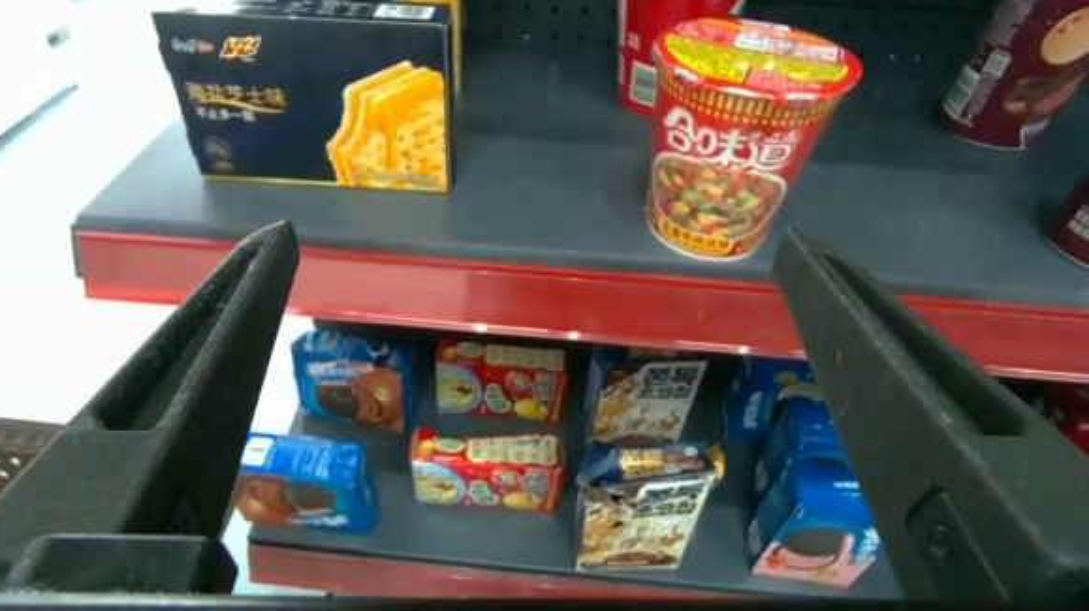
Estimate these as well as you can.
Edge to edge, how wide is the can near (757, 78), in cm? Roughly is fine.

8 cm

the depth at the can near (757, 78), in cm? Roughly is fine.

27 cm

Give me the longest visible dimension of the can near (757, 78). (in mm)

121 mm

